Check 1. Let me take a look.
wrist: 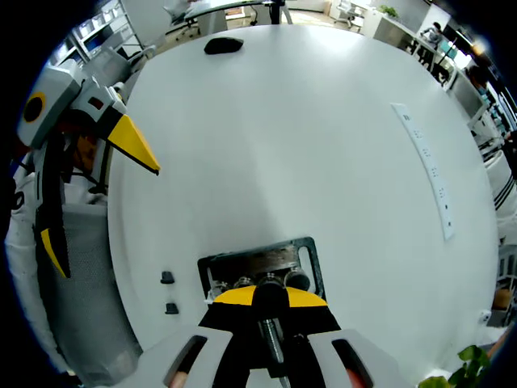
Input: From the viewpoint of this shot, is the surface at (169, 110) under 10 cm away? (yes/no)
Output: no
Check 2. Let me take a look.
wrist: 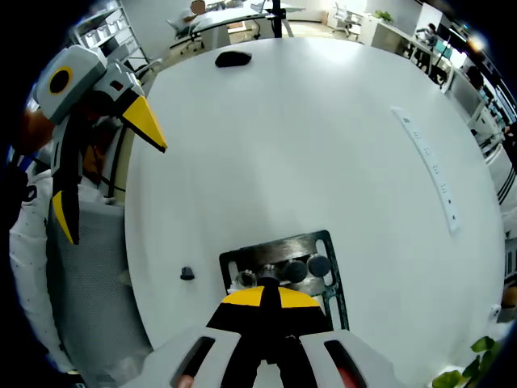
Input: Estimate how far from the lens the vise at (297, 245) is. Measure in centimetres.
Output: about 15.9 cm
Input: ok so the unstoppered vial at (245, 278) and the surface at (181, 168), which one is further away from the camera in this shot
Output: the surface at (181, 168)
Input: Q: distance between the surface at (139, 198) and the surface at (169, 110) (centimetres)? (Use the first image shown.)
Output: about 16.5 cm
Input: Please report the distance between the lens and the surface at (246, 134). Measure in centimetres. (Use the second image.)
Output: about 25.1 cm
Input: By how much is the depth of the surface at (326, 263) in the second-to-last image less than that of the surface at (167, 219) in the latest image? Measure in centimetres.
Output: 3.4 cm
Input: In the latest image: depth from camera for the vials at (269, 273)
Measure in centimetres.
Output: about 13.7 cm
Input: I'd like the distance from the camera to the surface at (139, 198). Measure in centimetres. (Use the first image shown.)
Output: about 20.5 cm
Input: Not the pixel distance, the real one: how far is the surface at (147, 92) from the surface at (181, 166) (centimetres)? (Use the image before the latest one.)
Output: about 25.9 cm
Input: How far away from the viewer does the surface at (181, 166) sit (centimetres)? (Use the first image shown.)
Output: about 21.3 cm
